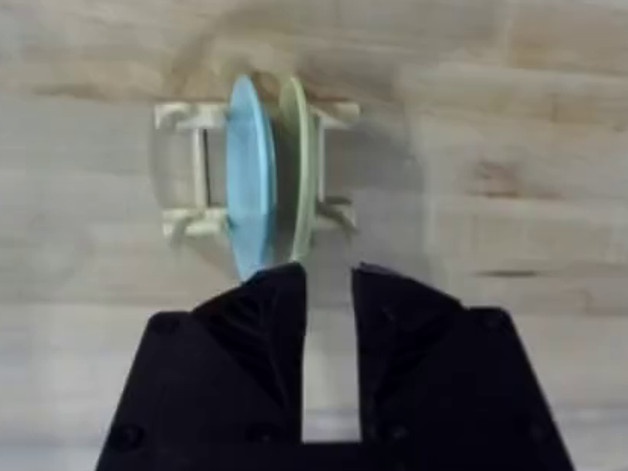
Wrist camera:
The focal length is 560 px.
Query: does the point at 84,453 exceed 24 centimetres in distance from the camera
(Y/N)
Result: Y
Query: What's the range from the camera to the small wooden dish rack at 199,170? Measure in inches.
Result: 14.1
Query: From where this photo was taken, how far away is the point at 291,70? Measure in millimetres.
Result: 357
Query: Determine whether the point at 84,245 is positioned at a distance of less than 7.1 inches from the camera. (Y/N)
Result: N
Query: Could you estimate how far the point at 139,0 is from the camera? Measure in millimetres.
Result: 335
